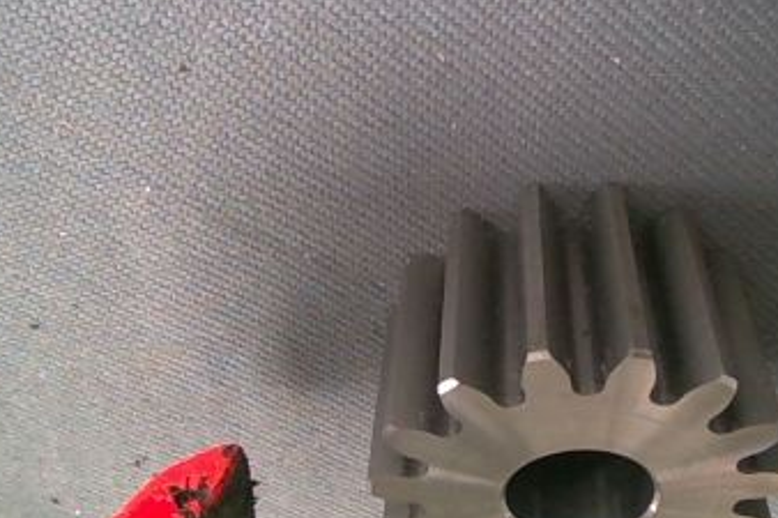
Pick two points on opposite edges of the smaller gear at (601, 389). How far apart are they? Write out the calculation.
Physical size ≈ 3.7 cm
Opposite edges: (383, 378), (776, 399)
Size in the image = √((776 − 383)² + (399 − 378)²) = 394 px
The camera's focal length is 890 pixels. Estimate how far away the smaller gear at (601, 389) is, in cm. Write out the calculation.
Distance = focal length × physical size / size in the image = 890 × 3.7 / 394 = 8.4 cm
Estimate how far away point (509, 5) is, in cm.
8.1
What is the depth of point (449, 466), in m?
0.08
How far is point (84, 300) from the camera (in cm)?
10.4
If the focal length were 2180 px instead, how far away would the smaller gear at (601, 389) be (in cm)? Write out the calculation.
Distance = focal length × physical size / size in the image = 2180 × 3.7 / 394 = 20.5 cm
